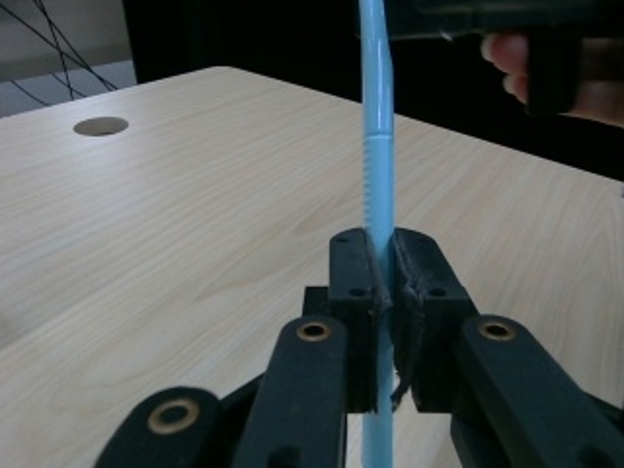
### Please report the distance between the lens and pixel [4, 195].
12.7 inches.

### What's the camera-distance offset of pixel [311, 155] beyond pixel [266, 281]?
5.9 inches.

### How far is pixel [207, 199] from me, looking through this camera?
13.3 inches.

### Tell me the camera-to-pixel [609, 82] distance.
6.7 inches.

